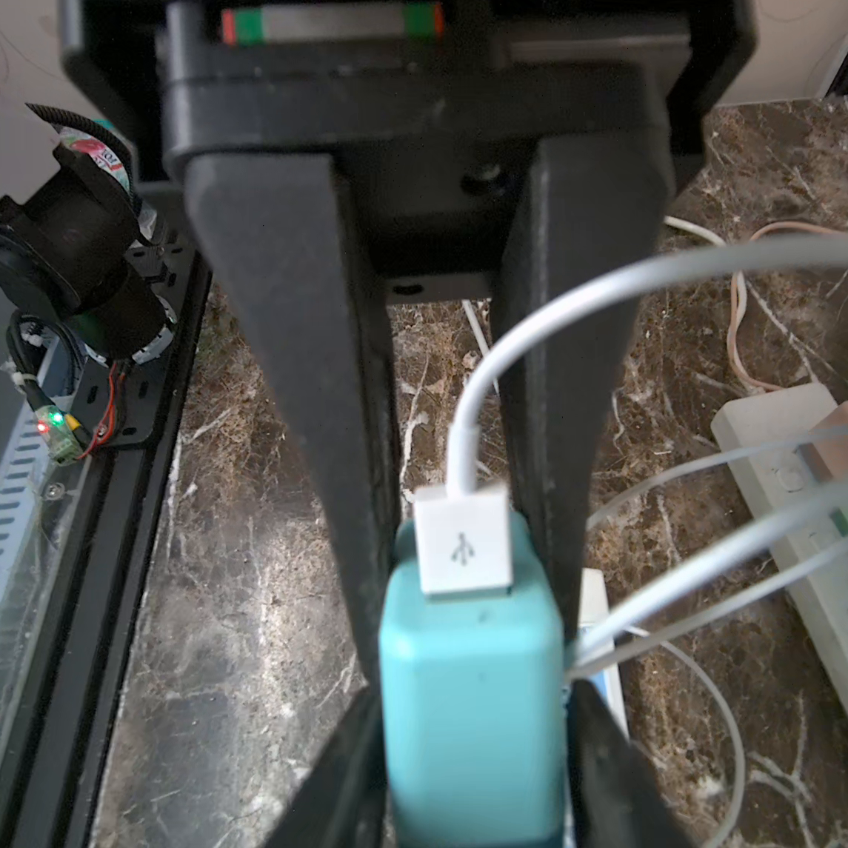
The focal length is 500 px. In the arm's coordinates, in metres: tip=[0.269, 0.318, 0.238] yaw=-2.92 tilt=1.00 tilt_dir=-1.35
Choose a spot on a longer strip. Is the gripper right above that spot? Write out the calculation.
Longer strip: pixel (766, 423)
Spot straight below the gripper: (477, 709)
Gap right in the picture ≈ 0.198 m
Gap up in the picture ≈ 0.172 m
Picture right, in the arm's axes = (cos(yaw), sin(yaw)) = (cos(-2.92), sin(-2.92)) = (-0.976, -0.220)
Picture up, in the arm's axes = (-sin(yaw), cos(yaw)) = (0.220, -0.976)
Move = gap right × picture right + gap up × picture up = 0.198 × (-0.976, -0.220) + 0.172 × (0.220, -0.976) = (-0.155, -0.211) m
Goal = tip + move = (0.269, 0.318) + (-0.155, -0.211) = (0.114, 0.107) m
Length of the move = √((-0.155)² + (-0.211)²) = 0.262 m
Lined up (within 0.02 m)? 0.262 ≥ 0.02, so no
